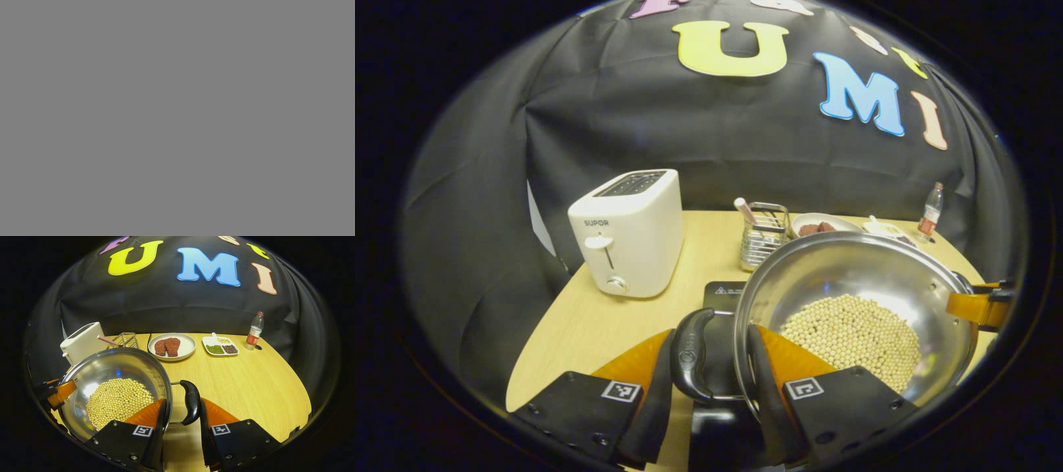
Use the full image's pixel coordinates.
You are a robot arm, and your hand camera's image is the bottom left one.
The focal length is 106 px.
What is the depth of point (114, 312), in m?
0.506
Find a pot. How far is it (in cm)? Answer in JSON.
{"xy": [117, 380], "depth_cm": 22.6}
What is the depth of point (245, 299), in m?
0.441
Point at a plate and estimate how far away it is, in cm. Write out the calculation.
Position in the image: (185, 349)
Opposite edges: (147, 347), (196, 347)
Size in pixels = 196 - 147 = 49 px
True size ≈ 21.1 cm
Distance = focal length × true size / size in pixels = 106 × 21.1 / 49 = 45.6 cm
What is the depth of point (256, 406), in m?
0.222
